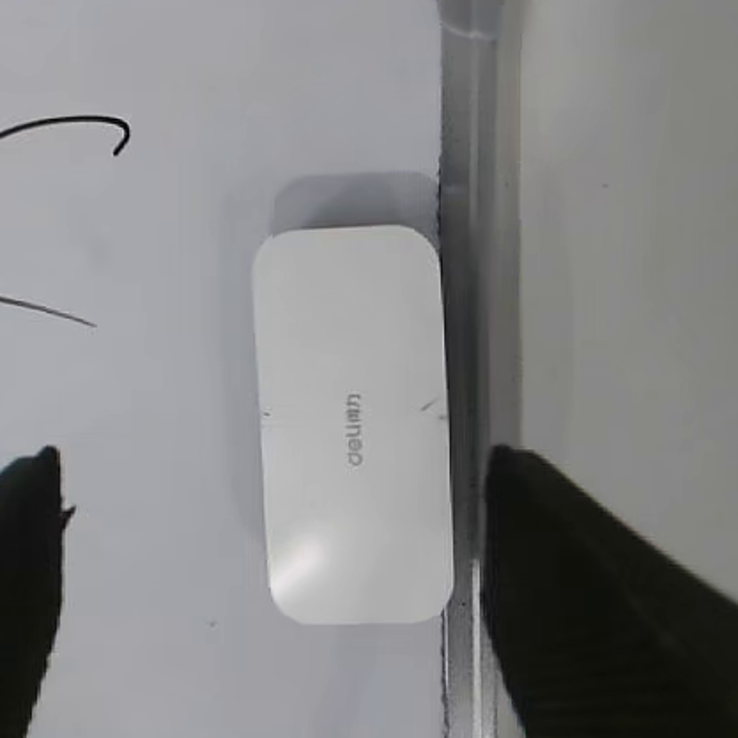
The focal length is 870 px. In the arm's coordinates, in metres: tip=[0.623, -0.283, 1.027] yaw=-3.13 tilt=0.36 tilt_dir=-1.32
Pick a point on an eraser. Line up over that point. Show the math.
Eraser: at (349, 423)
Going straight down, the gripper lands at: (303, 366)
Gap right in the image ≈ 0.016 m
Gap up in the image ≈ -0.019 m
Image right, in the arm's axes = (cos(yaw), sin(yaw)) = (cos(-3.13), sin(-3.13)) = (-1.000, -0.012)
Image up, in the arm's axes = (-sin(yaw), cos(yaw)) = (0.012, -1.000)
Move = gap right × image right + gap up × image up = 0.016 × (-1.000, -0.012) + (-0.019) × (0.012, -1.000) = (-0.016, 0.019) m
Goal = tip + move = (0.623, -0.283) + (-0.016, 0.019) = (0.607, -0.264) m
Distance to move = √((-0.016)² + 0.019²) = 0.025 m
Lined up before moving (within 0.02 m)? 0.025 ≥ 0.02, so no
